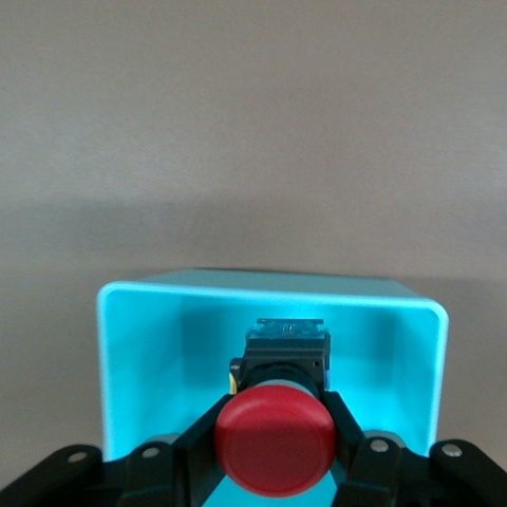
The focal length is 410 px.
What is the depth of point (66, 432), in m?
0.26
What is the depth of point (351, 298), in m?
0.17
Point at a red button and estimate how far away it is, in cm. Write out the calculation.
Location: (275, 432)
Endpoints: (214, 440), (335, 440)
Size in the image = 335 − 214 = 121 px
Physical size ≈ 3.7 cm
Distance from the camera = focal length × physical size ÷ size in the image = 410 × 3.7 ÷ 121 = 12.5 cm
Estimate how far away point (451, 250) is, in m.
0.23
